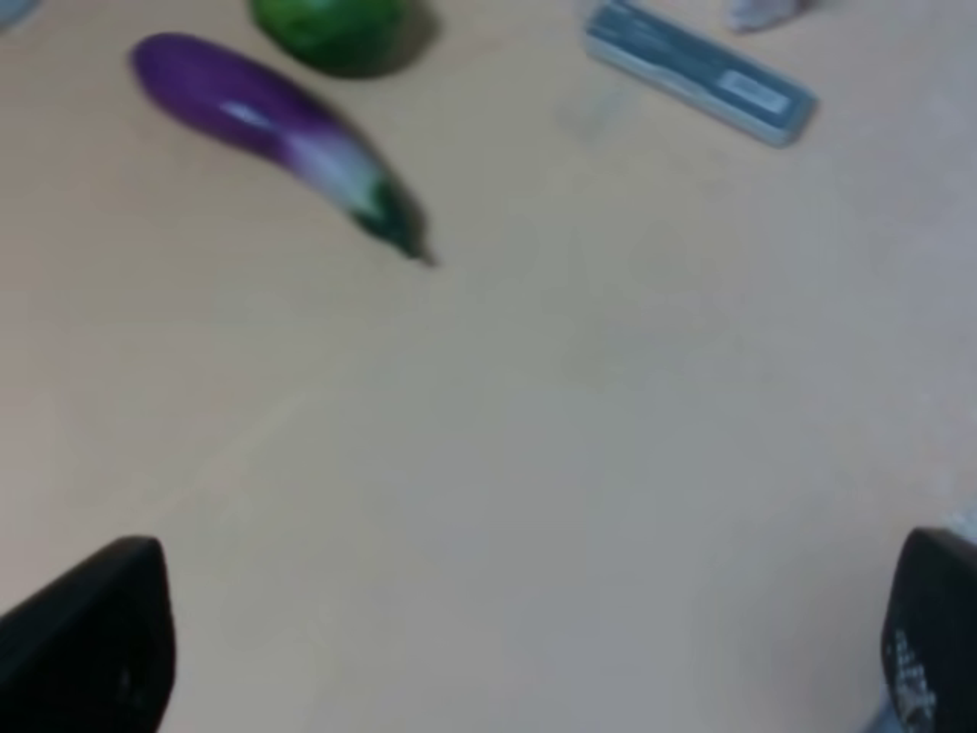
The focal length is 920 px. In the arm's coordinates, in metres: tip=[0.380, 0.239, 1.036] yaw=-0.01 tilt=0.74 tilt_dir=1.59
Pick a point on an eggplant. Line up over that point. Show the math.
Eggplant: pixel (277, 129)
Where the gripper would land: (527, 665)
Gap right in the picture ~ -0.121 m
Gap up in the picture ~ 0.261 m
Picture right, in the arm's axes = (cos(yaw), sin(yaw)) = (cos(-0.01), sin(-0.01)) = (1.000, -0.010)
Picture up, in the arm's axes = (-sin(yaw), cos(yaw)) = (0.010, 1.000)
Move = gap right * picture right + gap up * picture up = -0.121 * (1.000, -0.010) + 0.261 * (0.010, 1.000) = (-0.118, 0.262) m
Goal = tip + move = (0.380, 0.239) + (-0.118, 0.262) = (0.262, 0.501) m
Length of the move = sqrt((-0.118)**2 + 0.262**2) = 0.287 m
Lined up to begin with (within 0.02 m)? 0.287 >= 0.02, so no
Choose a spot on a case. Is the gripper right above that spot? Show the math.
Case: pixel (701, 74)
Where the gripper would land: (527, 665)
Gap right in the picture ~ 0.097 m
Gap up in the picture ~ 0.292 m
Picture right, in the arm's axes = (cos(yaw), sin(yaw)) = (cos(-0.01), sin(-0.01)) = (1.000, -0.010)
Picture up, in the arm's axes = (-sin(yaw), cos(yaw)) = (0.010, 1.000)
Move = gap right * picture right + gap up * picture up = 0.097 * (1.000, -0.010) + 0.292 * (0.010, 1.000) = (0.100, 0.291) m
Goal = tip + move = (0.380, 0.239) + (0.100, 0.291) = (0.480, 0.530) m
Length of the move = sqrt(0.100**2 + 0.291**2) = 0.308 m
Lined up (within 0.02 m)? 0.308 >= 0.02, so no
